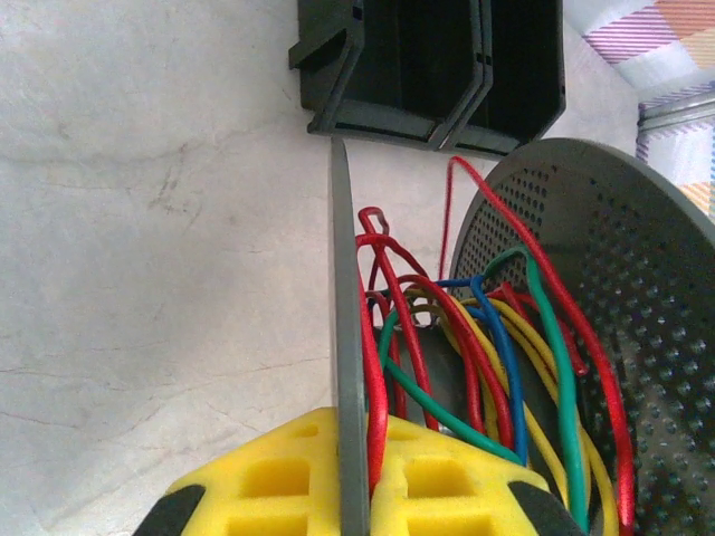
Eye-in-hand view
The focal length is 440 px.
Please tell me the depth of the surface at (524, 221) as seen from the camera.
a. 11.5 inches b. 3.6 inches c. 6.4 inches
c.
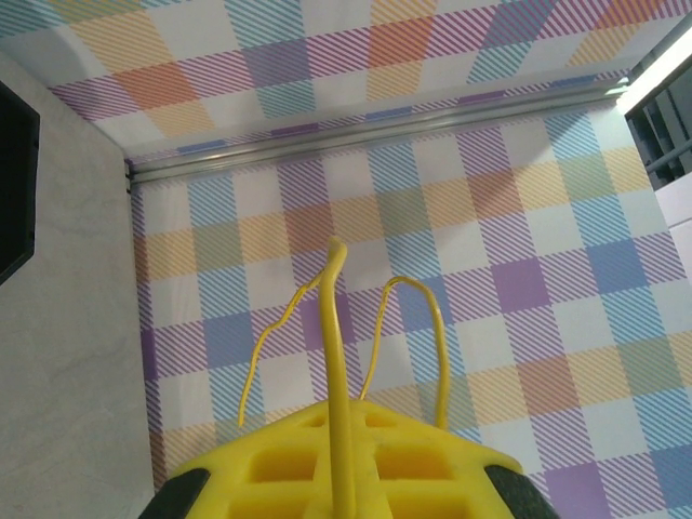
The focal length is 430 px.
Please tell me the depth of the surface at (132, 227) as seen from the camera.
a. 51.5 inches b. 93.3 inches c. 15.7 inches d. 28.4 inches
d.
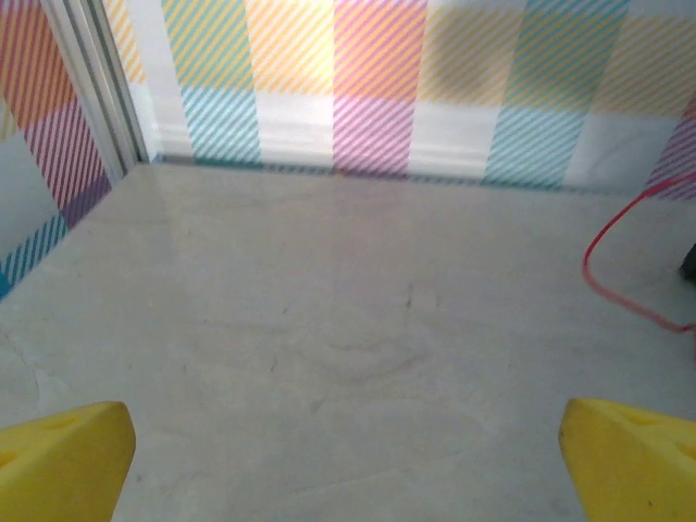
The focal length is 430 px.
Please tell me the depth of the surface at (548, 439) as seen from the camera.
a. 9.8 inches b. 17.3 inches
a.
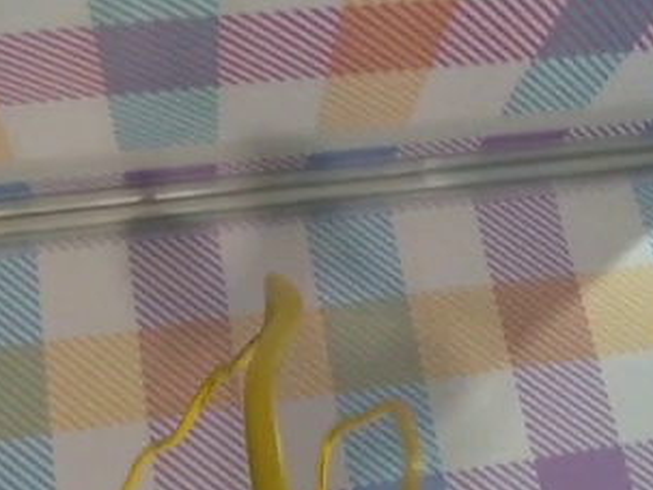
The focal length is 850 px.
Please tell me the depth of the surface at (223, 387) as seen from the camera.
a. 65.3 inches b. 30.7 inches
b.
